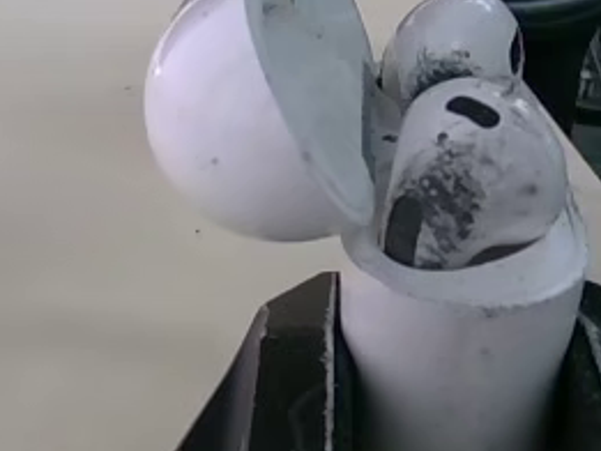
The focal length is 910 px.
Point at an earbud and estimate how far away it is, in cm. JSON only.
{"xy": [477, 192], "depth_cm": 6.6}
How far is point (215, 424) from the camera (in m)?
0.07
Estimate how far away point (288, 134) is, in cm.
6.1
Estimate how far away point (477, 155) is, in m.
0.07
